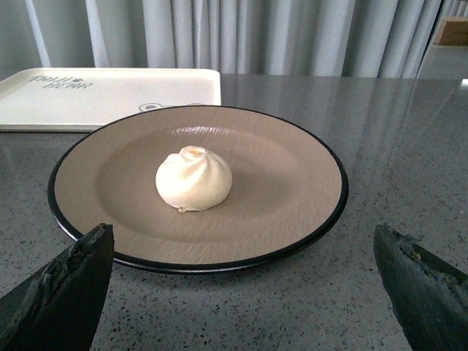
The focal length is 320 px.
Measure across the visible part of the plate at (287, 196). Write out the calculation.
Physical size ≈ 20.4 cm
Edges: (48, 189), (347, 189)
Apparent size = 347 - 48 = 299 px
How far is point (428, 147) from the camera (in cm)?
38.0
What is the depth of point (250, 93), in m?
0.550
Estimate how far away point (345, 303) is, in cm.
19.7
